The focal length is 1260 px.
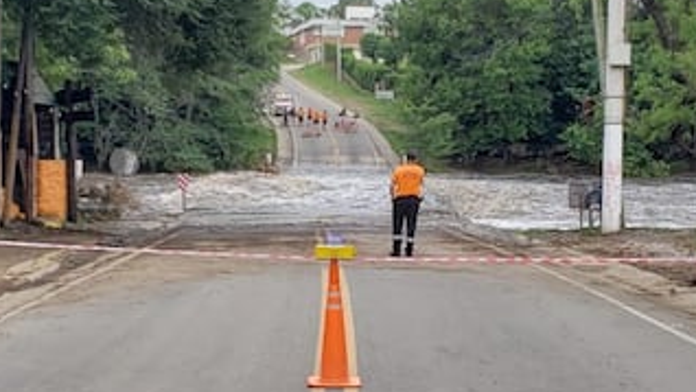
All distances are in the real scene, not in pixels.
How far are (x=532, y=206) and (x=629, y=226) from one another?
9.50m

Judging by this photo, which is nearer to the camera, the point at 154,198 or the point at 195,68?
the point at 195,68

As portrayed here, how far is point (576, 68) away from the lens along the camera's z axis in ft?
213

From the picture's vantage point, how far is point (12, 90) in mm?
31200

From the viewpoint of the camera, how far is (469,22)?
65536mm

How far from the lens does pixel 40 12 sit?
28.2 meters

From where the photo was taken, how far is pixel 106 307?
14.4 m

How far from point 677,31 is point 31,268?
116ft

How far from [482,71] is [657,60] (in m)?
16.2

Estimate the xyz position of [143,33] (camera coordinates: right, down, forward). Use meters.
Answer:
(-4.48, -3.54, 28.23)

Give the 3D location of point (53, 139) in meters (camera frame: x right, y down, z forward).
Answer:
(-7.90, -1.51, 34.52)

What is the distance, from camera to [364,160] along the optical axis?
222 ft

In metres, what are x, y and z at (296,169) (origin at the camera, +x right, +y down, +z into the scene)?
(-2.47, -1.25, 61.56)

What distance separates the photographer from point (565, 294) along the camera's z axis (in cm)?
1564

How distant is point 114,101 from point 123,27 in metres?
29.8

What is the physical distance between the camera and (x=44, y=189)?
3049 centimetres

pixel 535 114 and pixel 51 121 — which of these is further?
pixel 535 114

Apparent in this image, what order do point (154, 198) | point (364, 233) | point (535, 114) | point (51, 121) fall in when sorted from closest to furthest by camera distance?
point (364, 233)
point (51, 121)
point (154, 198)
point (535, 114)

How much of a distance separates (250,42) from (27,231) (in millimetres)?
6782

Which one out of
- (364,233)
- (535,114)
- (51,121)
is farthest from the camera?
(535,114)

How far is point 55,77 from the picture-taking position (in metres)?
49.9

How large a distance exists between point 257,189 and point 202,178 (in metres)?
5.24
